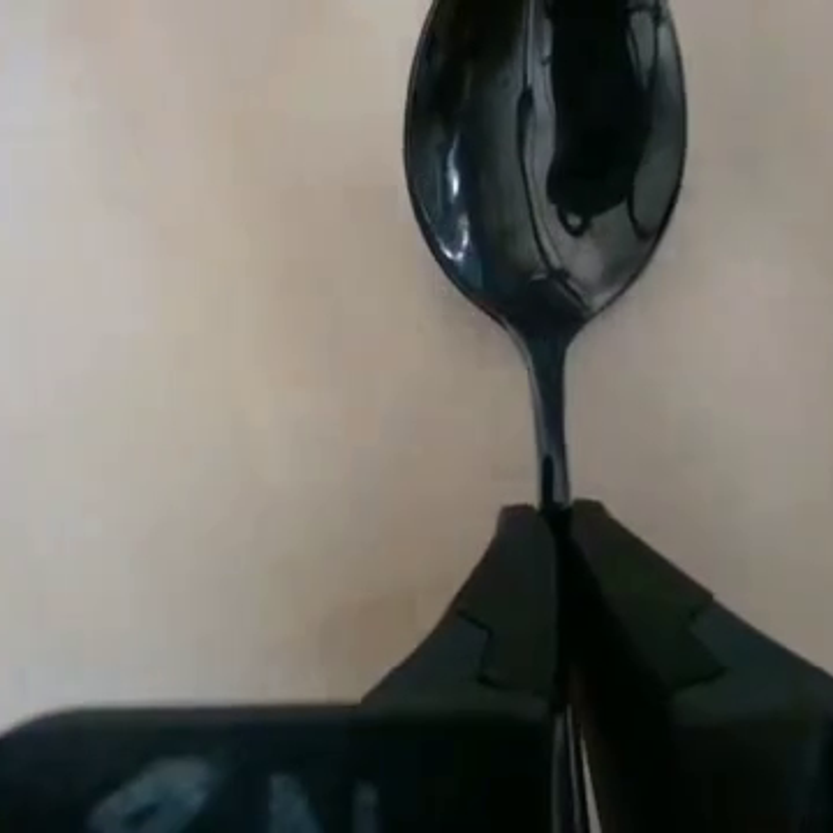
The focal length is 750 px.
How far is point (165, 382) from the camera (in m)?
0.123
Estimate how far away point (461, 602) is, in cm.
7.5
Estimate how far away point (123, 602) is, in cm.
12.5
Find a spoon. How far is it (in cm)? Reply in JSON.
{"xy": [547, 160], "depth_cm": 10.1}
